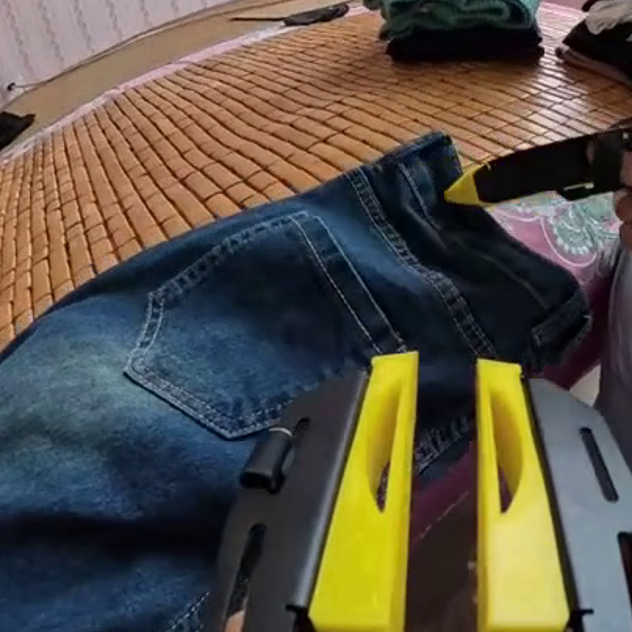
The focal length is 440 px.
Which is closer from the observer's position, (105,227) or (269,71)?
(105,227)

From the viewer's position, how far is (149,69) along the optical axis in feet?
4.373

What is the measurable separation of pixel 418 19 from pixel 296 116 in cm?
34.8

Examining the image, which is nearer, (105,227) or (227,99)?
(105,227)

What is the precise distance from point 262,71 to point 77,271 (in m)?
0.687

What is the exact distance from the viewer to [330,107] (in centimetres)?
73.9

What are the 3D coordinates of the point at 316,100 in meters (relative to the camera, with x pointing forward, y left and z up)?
(0.775, 0.016, 0.393)

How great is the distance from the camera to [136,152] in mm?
804

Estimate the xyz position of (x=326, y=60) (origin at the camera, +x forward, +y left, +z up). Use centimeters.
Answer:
(95.4, 0.8, 59.4)

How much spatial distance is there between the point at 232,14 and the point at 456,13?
1.448 m

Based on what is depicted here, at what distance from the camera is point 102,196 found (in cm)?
71.0

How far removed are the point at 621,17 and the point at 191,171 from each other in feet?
2.687

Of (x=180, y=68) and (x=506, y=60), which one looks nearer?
(x=506, y=60)

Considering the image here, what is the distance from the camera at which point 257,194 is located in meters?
0.576

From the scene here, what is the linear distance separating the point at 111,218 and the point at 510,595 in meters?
0.703

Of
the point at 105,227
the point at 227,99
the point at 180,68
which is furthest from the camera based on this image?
the point at 180,68

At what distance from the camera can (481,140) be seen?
0.570 metres

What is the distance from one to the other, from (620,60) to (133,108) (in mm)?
1090

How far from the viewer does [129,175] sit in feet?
2.411

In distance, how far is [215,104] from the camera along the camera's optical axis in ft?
2.897

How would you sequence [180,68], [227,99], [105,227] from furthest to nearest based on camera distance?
[180,68]
[227,99]
[105,227]

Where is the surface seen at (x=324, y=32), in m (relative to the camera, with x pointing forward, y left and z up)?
(1.180, 0.024, 0.834)

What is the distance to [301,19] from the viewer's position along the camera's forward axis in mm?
1339
